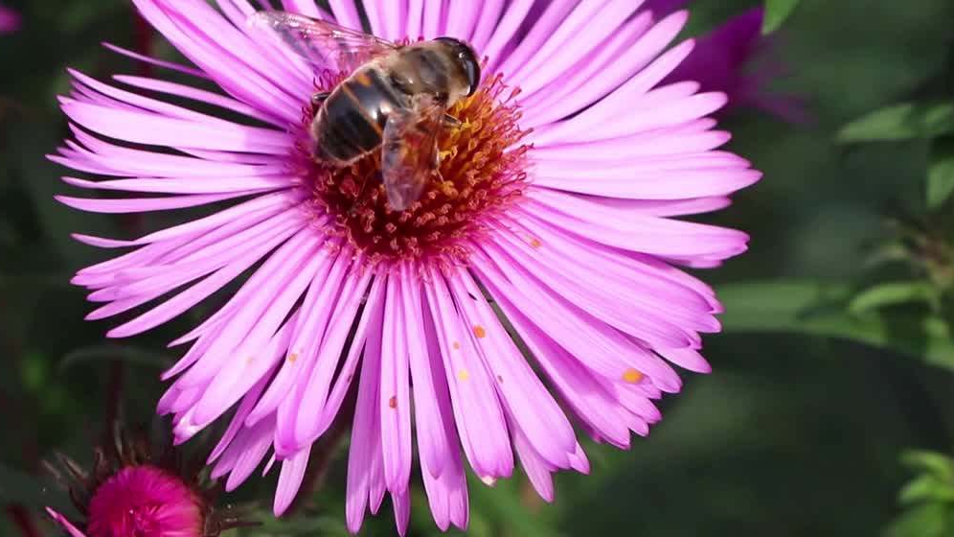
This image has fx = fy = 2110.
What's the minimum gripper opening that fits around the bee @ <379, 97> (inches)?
0.5 inches.
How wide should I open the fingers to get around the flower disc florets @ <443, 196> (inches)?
0.5 inches.
